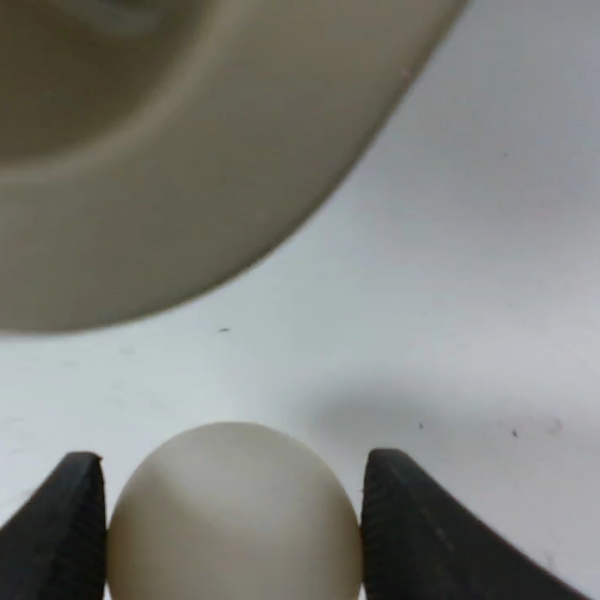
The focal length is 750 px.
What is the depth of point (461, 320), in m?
0.154
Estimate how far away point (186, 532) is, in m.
0.100
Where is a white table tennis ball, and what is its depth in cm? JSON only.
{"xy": [233, 526], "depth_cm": 9.9}
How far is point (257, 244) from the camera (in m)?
0.147
